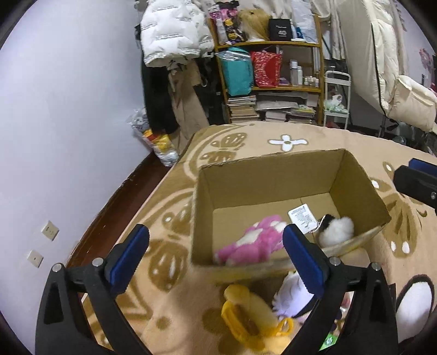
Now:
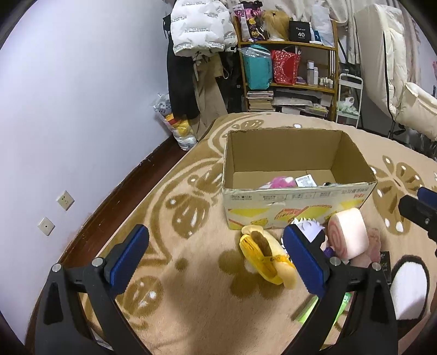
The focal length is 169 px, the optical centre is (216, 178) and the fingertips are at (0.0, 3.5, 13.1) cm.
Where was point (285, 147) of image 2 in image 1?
[273, 177]
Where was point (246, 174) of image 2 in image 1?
[228, 211]
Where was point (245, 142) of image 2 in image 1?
[222, 177]
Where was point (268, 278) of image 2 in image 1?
[256, 350]
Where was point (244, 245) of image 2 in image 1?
[226, 317]
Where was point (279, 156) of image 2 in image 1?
[266, 188]
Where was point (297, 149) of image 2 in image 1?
[289, 178]
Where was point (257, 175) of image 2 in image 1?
[241, 212]
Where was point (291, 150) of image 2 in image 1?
[281, 180]
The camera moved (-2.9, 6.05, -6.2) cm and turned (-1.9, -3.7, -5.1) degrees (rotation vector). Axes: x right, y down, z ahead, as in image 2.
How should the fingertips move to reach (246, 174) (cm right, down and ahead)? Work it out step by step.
Same point in image 1: (228, 211)
Lens distortion: small
Corrected for the turn = (228, 211) rotated by (1.9, 3.7, 5.1) degrees = (236, 207)
Parallax in y = 207 - 174 = 33 px
Pixels from centre = 207 - 178 = 29 px
Depth = (focal length · move down - pixels from centre · move ahead) / parallax = (169 · 6.05 - 29 · (-6.2)) / 33 = (1022.45 - (-179.8)) / 33 = 1202.25 / 33 = 36.4 cm
Right of the camera = (x - centre x) · depth / focal length = (246 - 216) · 36.4 / 169 = 6.5 cm
Down from the camera = (y - centre y) · depth / focal length = (174 - 178) · 36.4 / 169 = -0.9 cm
From the fingertips = (right, down, depth) - fingertips = (6.5, -0.9, 36.4) - (0.0, 3.5, 13.1) = (6.5, -4.4, 23.3) cm
Would the fingertips close on that exact spot? no
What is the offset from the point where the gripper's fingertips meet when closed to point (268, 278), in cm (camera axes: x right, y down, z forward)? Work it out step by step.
Same point in image 1: (256, 350)
Lens distortion: too large to triangulate
Depth by eye ≈ 16.7 cm
Right of the camera ≈ 6.2 cm
Down from the camera ≈ 11.8 cm
From the fingertips = (right, down, depth) - fingertips = (6.2, 11.8, 16.7) - (0.0, 3.5, 13.1) = (6.2, 8.3, 3.6) cm
Would the fingertips close on that exact spot? no
